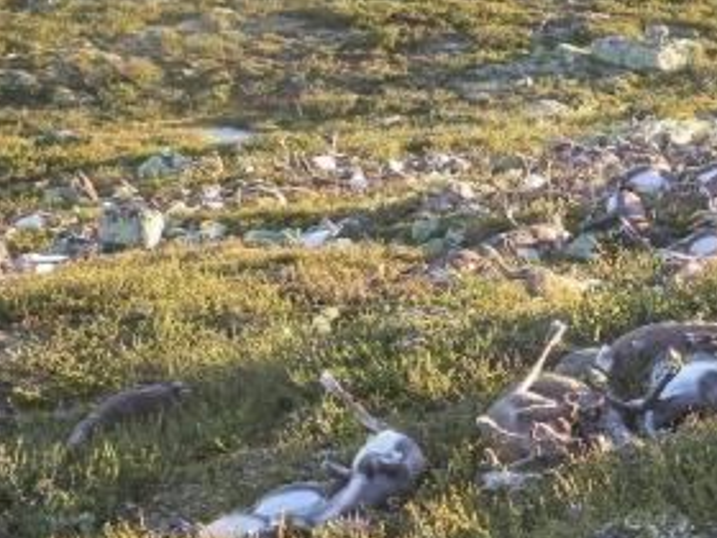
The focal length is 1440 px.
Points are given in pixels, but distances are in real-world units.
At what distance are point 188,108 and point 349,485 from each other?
21.9 meters

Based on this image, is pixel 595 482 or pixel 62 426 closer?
pixel 595 482

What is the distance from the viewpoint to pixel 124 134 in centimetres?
2666

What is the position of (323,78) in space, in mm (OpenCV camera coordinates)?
(-666, -3923, 30437)

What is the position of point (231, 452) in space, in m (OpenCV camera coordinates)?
(-0.80, 1.17, 9.37)

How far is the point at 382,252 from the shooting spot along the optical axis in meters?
15.6

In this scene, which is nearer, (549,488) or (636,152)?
(549,488)

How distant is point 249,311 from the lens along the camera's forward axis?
13360mm

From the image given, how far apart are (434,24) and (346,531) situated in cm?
2775

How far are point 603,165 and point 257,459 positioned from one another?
10582 millimetres

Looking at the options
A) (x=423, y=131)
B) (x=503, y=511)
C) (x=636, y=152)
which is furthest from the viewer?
(x=423, y=131)

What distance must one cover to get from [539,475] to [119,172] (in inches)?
653

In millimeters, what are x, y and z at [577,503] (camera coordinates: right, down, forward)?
(1082, 1165, 7068)

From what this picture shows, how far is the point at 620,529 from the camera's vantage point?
668 cm

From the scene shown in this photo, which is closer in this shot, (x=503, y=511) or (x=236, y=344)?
(x=503, y=511)

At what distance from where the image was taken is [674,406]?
8381mm

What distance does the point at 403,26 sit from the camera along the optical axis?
3390 cm

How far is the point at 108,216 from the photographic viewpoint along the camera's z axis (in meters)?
19.3

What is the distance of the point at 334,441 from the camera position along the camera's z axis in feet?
29.9

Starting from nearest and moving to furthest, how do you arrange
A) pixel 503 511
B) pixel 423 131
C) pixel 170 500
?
pixel 503 511, pixel 170 500, pixel 423 131

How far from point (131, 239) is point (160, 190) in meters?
3.73

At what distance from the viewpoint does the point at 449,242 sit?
15753 mm

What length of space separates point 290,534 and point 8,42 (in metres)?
27.0
